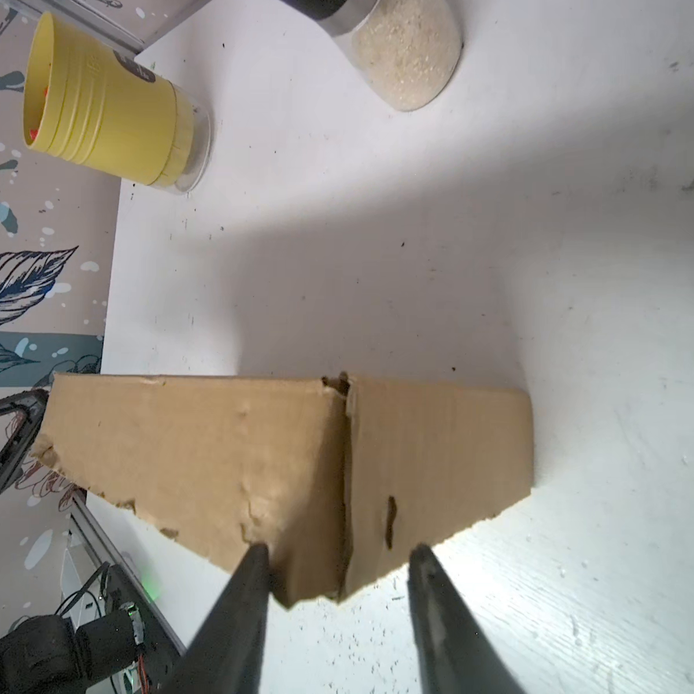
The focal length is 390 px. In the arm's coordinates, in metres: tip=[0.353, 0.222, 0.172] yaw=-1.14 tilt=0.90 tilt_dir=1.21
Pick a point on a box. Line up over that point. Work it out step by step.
Box: at (209, 457)
Where the gripper would land: (346, 559)
Error right in the image: about -0.049 m
Error up in the image: about 0.019 m
Image right, in the arm's axes = (cos(yaw), sin(yaw)) = (cos(-1.14), sin(-1.14)) = (0.418, -0.909)
Image up, in the arm's axes = (-sin(yaw), cos(yaw)) = (0.909, 0.418)
Move = error right * image right + error up * image up = -0.049 * (0.418, -0.909) + 0.019 * (0.909, 0.418) = (-0.003, 0.052) m
Goal = tip + move = (0.353, 0.222) + (-0.003, 0.052) = (0.350, 0.274) m
Distance to move = sqrt((-0.003)^2 + 0.052^2) = 0.052 m
Already lined up (within 0.02 m)? 0.052 >= 0.02, so no
